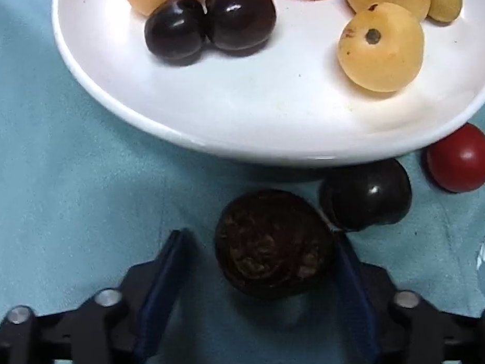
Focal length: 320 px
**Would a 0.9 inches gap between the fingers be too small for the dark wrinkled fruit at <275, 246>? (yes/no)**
yes

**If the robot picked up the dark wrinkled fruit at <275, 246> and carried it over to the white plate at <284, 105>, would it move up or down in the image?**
up

